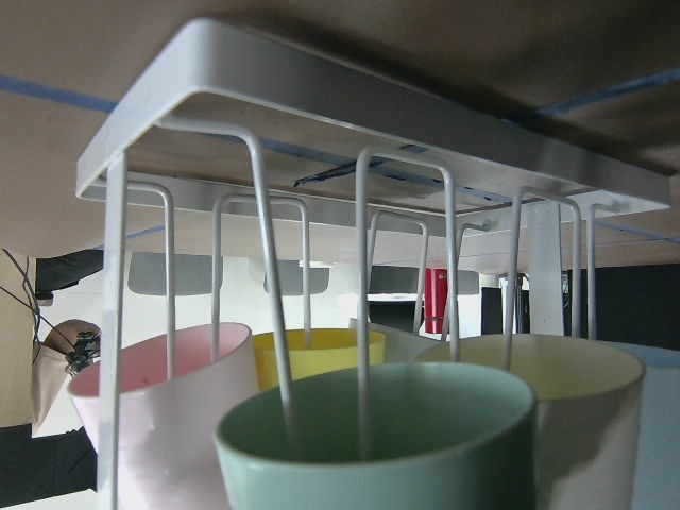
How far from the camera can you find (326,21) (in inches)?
3.94

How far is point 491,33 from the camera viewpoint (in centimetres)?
10.4

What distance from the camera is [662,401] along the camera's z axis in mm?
185

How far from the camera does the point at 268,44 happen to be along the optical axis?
4.07 inches

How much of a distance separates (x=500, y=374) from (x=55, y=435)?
1.118 m

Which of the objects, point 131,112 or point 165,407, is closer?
point 131,112

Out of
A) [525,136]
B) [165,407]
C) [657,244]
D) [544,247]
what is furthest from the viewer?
[657,244]

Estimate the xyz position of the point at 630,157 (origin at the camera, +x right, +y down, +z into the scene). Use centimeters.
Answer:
(11.6, -4.0, 19.7)

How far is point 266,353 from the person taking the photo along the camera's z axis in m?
0.231

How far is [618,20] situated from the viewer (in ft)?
0.326

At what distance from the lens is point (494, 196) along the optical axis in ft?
0.896

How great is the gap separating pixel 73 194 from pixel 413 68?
205 mm

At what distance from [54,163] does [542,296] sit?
253 mm

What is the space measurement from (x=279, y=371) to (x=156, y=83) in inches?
3.02

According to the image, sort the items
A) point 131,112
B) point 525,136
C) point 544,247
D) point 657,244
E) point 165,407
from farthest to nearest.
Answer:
point 657,244, point 544,247, point 165,407, point 525,136, point 131,112

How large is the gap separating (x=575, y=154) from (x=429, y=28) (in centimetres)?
10.3

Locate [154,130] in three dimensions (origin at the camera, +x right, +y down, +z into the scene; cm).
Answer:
(-6.1, -4.2, 16.3)

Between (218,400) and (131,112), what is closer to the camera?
(131,112)

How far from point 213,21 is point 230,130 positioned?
0.032 metres

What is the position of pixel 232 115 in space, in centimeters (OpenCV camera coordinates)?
(-3.3, -4.3, 15.0)

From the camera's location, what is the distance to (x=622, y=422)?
5.72 inches

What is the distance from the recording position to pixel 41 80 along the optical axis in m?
0.125

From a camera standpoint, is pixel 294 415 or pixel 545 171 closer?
pixel 294 415
